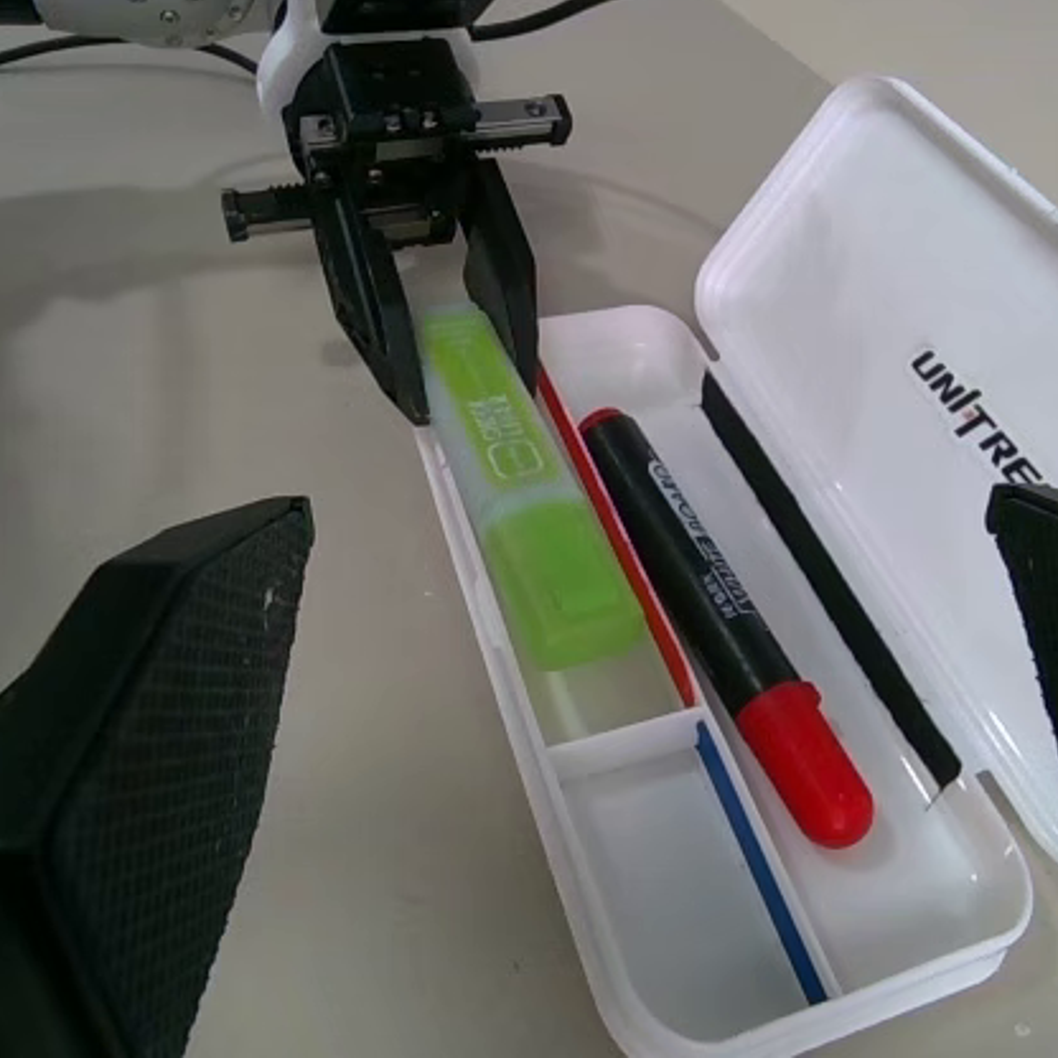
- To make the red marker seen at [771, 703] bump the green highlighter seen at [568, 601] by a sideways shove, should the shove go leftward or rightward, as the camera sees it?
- Leftward.
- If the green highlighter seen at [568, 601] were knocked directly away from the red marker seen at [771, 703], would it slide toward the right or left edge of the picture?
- Left.
